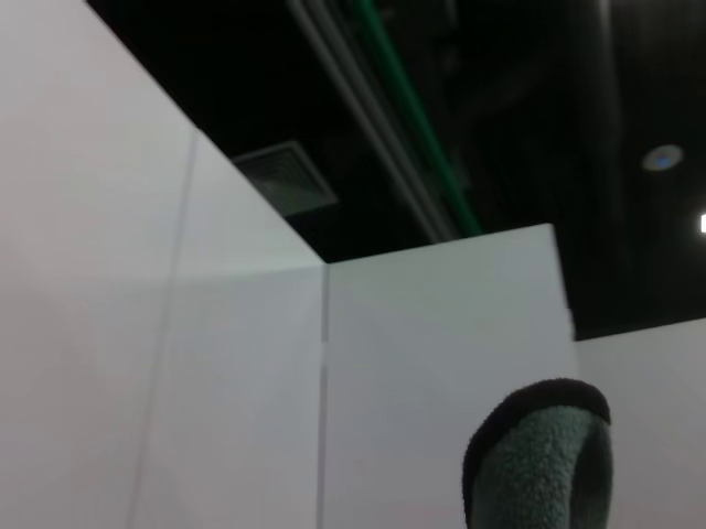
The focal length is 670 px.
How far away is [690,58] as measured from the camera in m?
3.037

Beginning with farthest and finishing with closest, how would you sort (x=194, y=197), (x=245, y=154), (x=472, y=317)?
(x=245, y=154), (x=472, y=317), (x=194, y=197)

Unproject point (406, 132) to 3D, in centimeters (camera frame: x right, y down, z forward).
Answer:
(24.9, -56.0, 277.8)

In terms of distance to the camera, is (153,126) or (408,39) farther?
(408,39)

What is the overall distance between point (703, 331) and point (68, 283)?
140.5 centimetres

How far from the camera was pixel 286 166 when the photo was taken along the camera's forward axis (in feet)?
10.108

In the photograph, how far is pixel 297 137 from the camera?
2901mm

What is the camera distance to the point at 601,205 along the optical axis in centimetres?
384.6

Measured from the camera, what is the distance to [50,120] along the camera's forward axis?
25.12 inches

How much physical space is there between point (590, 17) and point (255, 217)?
6.808 feet

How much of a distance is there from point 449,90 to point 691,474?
1.911 metres

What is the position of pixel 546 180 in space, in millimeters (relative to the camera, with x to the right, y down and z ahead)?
(1082, -475, 3649)

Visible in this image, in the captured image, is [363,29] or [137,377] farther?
[363,29]

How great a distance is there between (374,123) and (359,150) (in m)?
0.300

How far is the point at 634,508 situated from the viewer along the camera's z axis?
4.564 feet

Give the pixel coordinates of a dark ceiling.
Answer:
(531, 100)

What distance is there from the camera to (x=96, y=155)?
2.266 feet

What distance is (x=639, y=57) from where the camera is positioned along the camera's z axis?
117.82 inches
